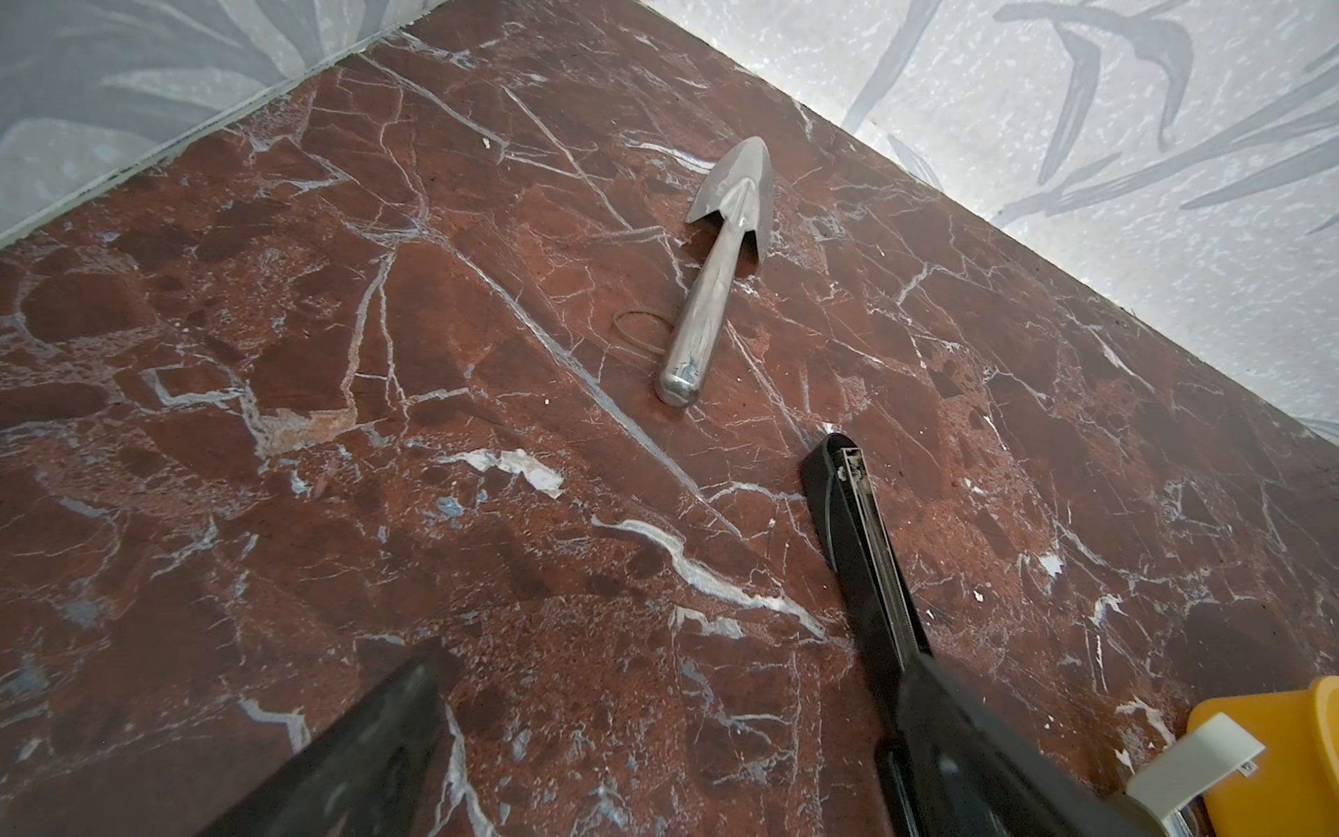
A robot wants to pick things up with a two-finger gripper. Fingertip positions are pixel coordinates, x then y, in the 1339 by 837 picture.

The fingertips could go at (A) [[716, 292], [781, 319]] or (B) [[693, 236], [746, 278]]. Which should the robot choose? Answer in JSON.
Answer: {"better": "B", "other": "finger_hits_object"}

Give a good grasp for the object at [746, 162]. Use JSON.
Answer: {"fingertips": [[689, 242], [748, 275]]}

